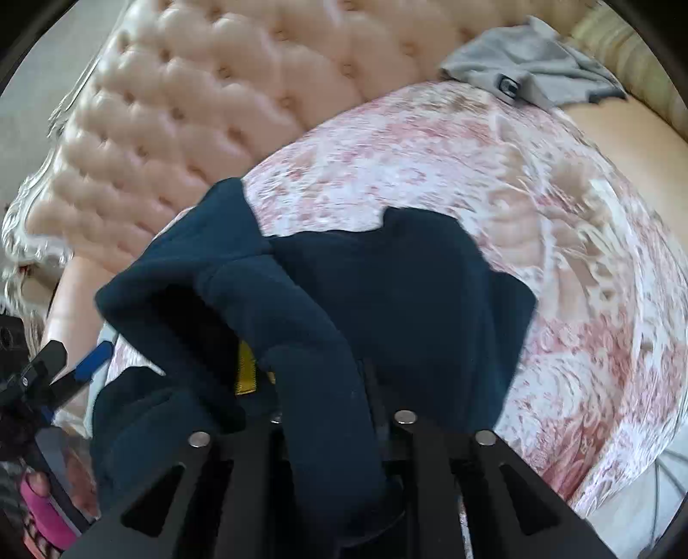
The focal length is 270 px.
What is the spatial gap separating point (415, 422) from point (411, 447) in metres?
0.010

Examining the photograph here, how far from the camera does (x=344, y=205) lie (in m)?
0.244

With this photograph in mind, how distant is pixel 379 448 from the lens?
0.212ft

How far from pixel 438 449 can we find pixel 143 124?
2.213 ft

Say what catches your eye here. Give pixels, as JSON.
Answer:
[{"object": "navy garment", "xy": [399, 301]}, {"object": "bedspread", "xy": [580, 257]}]

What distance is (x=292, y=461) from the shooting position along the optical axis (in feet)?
0.201

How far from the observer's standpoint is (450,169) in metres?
0.205

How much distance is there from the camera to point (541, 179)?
15.9 centimetres

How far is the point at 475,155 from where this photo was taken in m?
0.201

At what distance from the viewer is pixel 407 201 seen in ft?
0.680

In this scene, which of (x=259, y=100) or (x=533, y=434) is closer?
(x=533, y=434)

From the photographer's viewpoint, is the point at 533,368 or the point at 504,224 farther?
the point at 504,224

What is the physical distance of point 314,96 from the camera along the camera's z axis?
1.309 ft

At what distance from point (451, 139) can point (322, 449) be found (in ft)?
0.953

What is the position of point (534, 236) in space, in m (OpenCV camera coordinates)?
(0.130, -0.040, 0.140)

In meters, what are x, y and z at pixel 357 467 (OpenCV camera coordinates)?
(0.005, 0.046, 0.060)

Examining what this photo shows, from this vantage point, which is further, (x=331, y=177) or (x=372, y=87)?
(x=372, y=87)

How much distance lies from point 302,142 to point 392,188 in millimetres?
277
